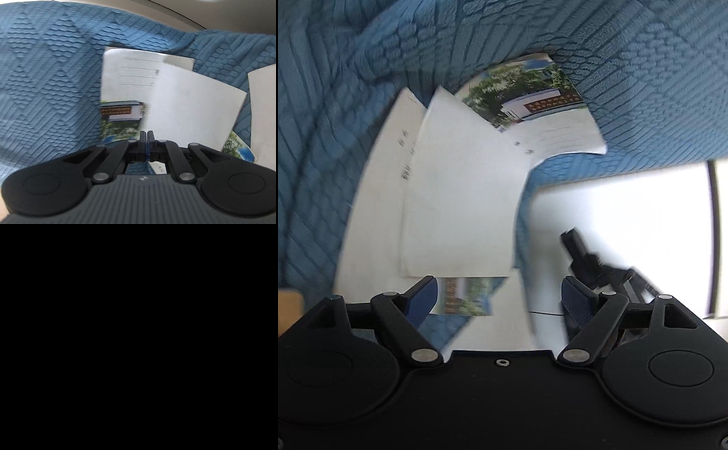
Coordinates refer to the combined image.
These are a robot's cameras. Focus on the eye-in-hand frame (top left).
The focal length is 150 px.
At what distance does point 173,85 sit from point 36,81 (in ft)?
0.656

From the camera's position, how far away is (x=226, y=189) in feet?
0.145

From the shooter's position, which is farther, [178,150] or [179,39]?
[179,39]

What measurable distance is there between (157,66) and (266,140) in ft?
0.591

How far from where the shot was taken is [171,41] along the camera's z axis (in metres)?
0.184

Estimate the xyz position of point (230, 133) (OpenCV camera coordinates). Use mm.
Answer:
(119, 30, 159)

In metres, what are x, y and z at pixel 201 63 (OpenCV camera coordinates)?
(0.100, -0.075, 0.202)

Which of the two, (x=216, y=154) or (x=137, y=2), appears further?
(x=137, y=2)

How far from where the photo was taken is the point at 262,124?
0.390ft

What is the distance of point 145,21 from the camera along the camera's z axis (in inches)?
6.21

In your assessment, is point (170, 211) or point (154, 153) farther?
point (154, 153)

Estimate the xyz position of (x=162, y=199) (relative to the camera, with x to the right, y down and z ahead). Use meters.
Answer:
(0.009, 0.033, 0.046)

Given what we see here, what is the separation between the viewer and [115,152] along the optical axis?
0.081 m

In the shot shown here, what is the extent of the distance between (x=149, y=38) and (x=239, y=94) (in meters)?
0.137

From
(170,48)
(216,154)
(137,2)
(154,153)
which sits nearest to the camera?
(216,154)

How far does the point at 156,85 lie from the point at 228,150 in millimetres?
145

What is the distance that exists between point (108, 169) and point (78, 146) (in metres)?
0.172

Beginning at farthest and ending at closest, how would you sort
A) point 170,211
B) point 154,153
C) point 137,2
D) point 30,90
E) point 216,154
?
point 137,2
point 30,90
point 154,153
point 216,154
point 170,211

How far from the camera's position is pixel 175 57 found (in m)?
0.201

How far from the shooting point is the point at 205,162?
0.211ft

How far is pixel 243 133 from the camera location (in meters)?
0.146

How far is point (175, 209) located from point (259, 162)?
15.5 centimetres

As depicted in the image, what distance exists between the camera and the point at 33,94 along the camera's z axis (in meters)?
0.160
